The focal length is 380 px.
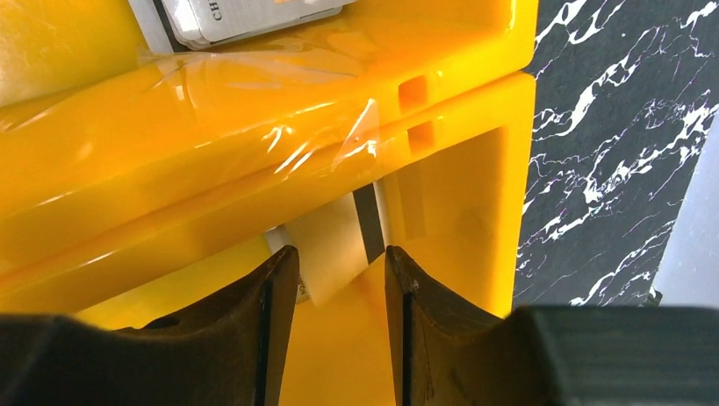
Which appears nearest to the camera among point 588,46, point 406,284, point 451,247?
point 406,284

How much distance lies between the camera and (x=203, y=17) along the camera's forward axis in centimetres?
10.8

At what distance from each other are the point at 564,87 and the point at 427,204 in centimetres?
13.6

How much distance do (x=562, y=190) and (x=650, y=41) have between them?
10.4cm

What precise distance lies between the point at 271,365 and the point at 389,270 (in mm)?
48

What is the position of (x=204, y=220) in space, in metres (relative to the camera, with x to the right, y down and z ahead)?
(-0.028, 0.003, 0.068)

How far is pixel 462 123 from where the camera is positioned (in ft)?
0.282

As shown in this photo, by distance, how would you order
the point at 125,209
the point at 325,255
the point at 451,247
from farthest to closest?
1. the point at 325,255
2. the point at 451,247
3. the point at 125,209

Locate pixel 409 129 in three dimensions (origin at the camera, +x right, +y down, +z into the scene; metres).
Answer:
(0.011, -0.016, 0.081)

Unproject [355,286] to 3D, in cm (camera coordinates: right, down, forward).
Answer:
(-0.2, 4.2, 19.2)

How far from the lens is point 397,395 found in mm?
110

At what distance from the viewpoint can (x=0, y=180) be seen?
0.205ft

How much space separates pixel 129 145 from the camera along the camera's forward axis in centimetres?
6.5

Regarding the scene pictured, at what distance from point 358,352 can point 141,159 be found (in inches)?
5.04

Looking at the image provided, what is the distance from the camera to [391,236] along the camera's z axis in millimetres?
187

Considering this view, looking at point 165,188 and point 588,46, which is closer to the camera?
point 165,188

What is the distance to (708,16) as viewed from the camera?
251mm

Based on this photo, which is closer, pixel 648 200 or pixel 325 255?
pixel 325 255

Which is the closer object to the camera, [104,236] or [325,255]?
[104,236]

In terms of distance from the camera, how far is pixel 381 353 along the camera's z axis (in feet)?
0.524

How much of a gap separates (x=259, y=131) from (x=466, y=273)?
0.317 ft

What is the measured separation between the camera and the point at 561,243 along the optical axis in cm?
29.7

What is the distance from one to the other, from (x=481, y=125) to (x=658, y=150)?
303mm
